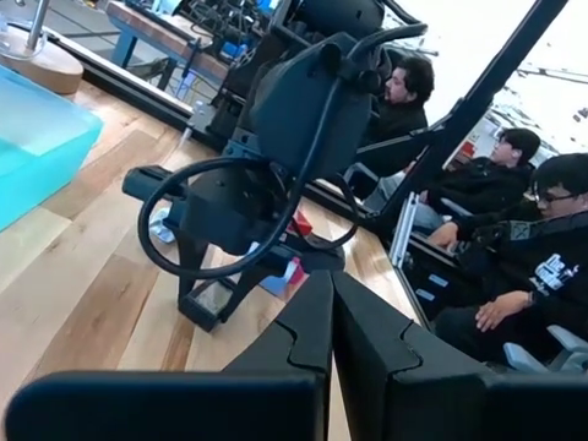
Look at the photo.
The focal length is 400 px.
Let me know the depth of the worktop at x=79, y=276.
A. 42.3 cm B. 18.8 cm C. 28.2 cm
C
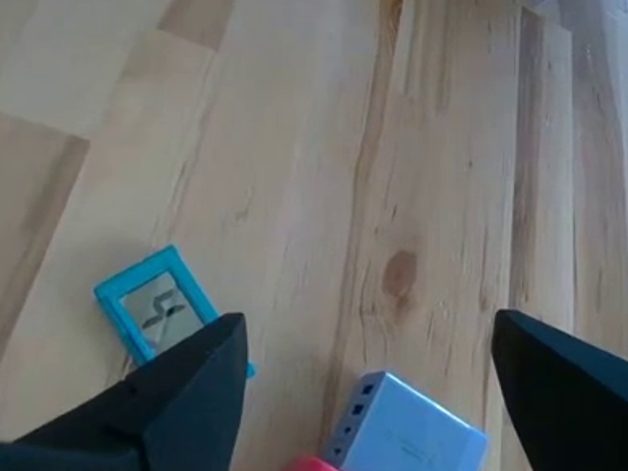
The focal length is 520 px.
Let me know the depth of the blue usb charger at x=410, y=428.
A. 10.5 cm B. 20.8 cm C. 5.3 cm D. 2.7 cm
B
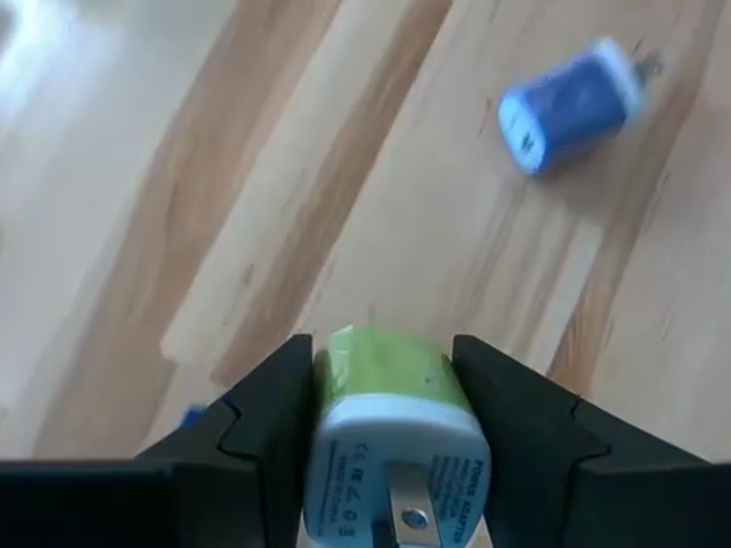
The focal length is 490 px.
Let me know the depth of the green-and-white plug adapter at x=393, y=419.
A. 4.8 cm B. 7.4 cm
B
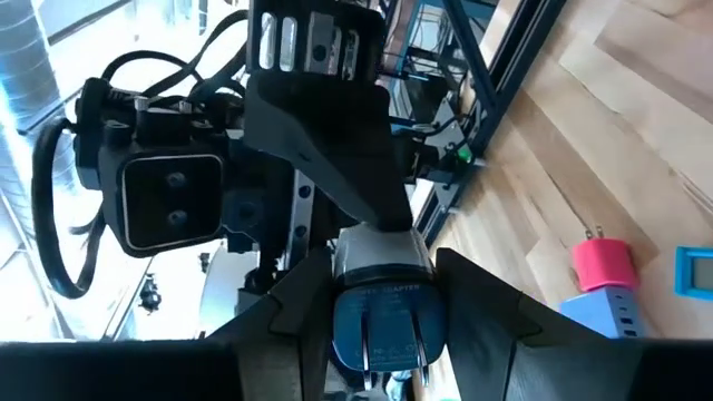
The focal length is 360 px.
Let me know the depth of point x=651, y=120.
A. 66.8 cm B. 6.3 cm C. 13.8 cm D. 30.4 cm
D
